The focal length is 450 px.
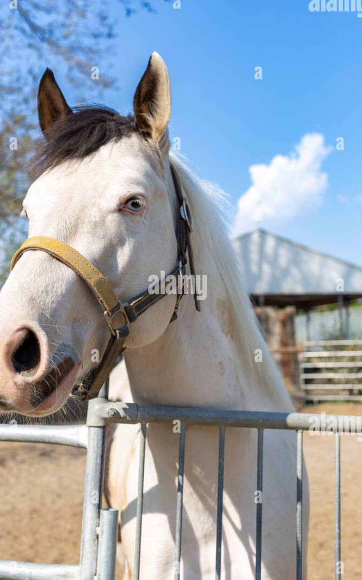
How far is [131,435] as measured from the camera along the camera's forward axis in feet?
7.17

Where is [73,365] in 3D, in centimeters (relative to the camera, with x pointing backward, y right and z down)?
(-125, -30, 21)

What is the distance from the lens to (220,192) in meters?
2.21

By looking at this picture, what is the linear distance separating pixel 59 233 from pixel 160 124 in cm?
58

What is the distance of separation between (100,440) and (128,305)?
1.39 ft

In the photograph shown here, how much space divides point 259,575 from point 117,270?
106 cm

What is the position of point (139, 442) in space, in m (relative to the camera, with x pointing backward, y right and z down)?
(-1.87, -0.17, 0.64)

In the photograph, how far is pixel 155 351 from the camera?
1634mm

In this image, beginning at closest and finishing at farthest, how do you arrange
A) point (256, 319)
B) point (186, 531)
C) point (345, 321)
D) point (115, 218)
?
point (115, 218) → point (186, 531) → point (256, 319) → point (345, 321)

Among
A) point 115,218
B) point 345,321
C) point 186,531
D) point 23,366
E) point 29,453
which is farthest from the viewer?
point 345,321

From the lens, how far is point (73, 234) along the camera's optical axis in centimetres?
134

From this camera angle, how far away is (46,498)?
5852mm

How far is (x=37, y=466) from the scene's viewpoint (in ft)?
24.2

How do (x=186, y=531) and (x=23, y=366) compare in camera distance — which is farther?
(x=186, y=531)

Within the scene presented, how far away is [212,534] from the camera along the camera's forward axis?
1.66 meters

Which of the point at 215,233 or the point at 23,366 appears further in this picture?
the point at 215,233

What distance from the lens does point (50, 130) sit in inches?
64.2

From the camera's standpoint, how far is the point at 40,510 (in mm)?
5437

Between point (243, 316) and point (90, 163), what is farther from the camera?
point (243, 316)

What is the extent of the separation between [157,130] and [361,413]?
10824mm

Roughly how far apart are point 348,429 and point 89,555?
33.7 inches

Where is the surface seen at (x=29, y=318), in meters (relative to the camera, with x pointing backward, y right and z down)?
(-1.14, -0.38, 0.07)

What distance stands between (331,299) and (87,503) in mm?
19383
